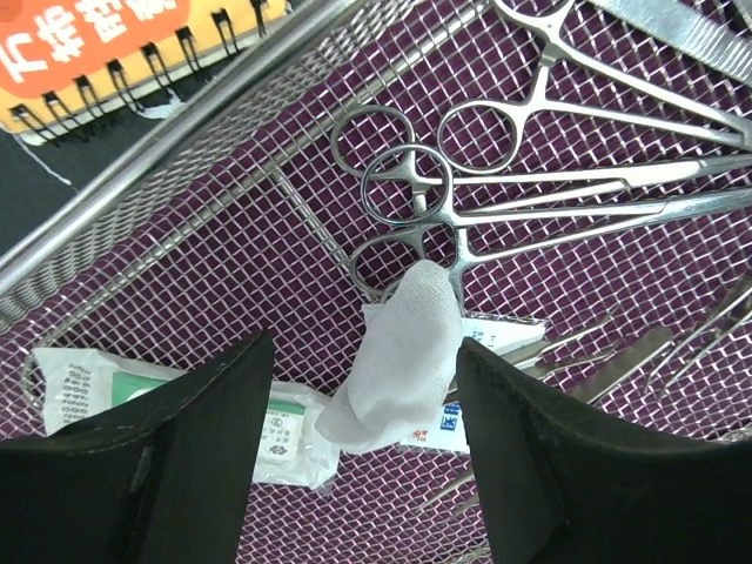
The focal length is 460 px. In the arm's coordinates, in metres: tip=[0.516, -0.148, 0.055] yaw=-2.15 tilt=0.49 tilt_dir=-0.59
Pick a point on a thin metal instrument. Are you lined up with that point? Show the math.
Thin metal instrument: pixel (672, 22)
Where the gripper would land: (362, 312)
Error right in the image: about 0.094 m
Error up in the image: about 0.095 m
Image right, in the arm's axes = (cos(yaw), sin(yaw)) = (cos(-2.15), sin(-2.15)) = (-0.547, -0.837)
Image up, in the arm's axes = (-sin(yaw), cos(yaw)) = (0.837, -0.547)
Move = error right * image right + error up * image up = 0.094 * (-0.547, -0.837) + 0.095 * (0.837, -0.547) = (0.028, -0.131) m
Goal = tip + move = (0.516, -0.148) + (0.028, -0.131) = (0.544, -0.279) m
Distance to move = sqrt(0.028^2 + (-0.131)^2) = 0.134 m
Lined up (within 0.02 m)? 0.134 >= 0.02, so no
